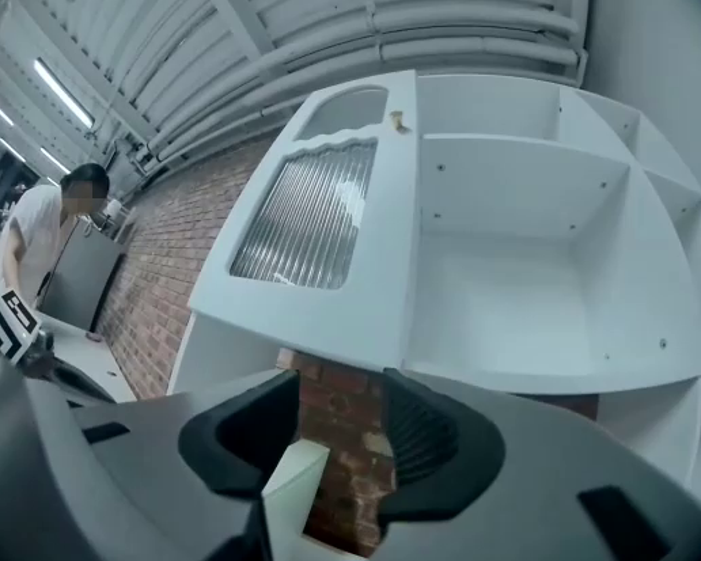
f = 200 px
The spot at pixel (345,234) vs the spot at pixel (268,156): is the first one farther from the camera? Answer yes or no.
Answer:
no
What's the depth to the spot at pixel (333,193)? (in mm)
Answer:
265
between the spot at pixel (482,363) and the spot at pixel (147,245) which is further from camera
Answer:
spot at pixel (147,245)
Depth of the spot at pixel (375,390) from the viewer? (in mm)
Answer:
433
